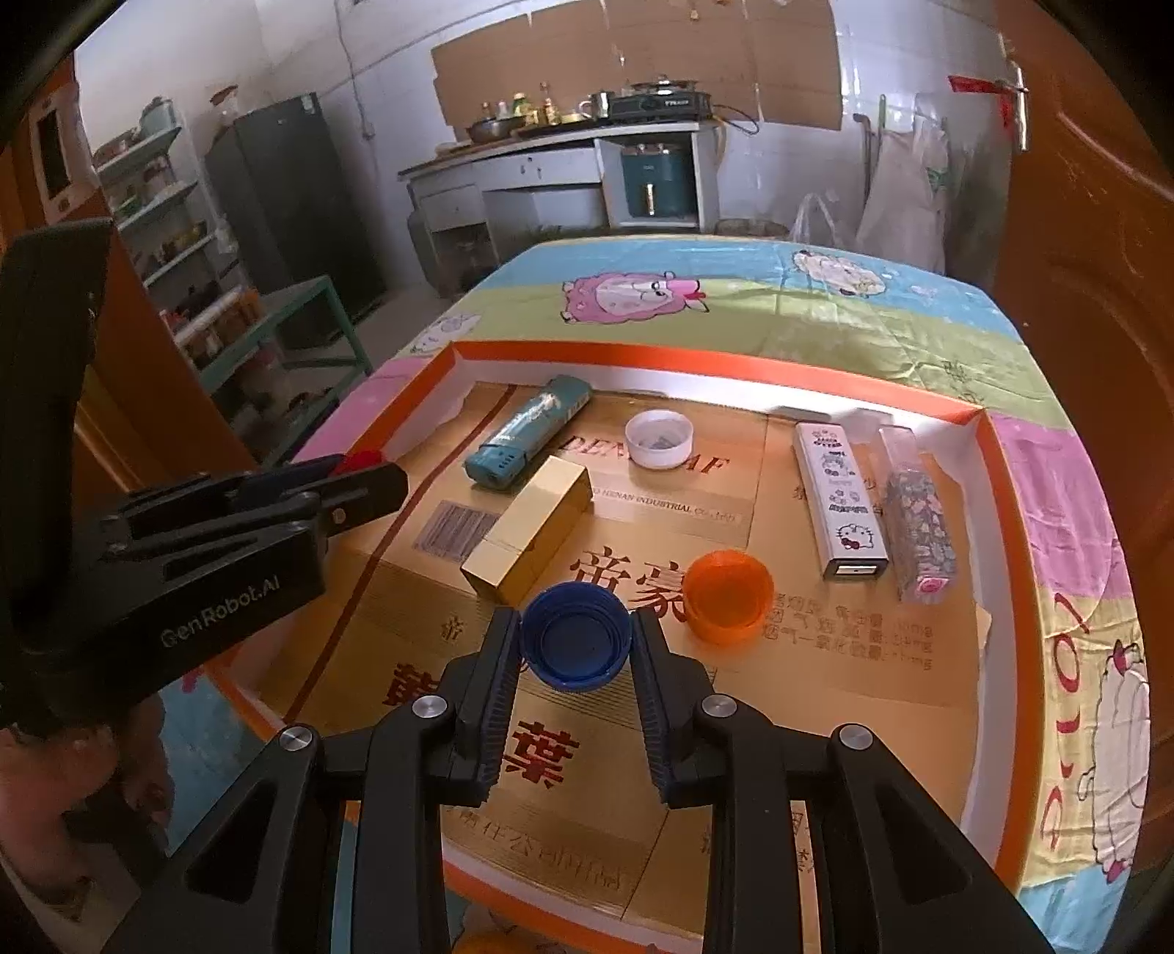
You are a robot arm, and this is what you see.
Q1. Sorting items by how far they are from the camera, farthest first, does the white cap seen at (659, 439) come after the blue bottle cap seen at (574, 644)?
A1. no

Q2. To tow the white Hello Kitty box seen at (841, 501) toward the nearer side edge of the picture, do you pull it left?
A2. no

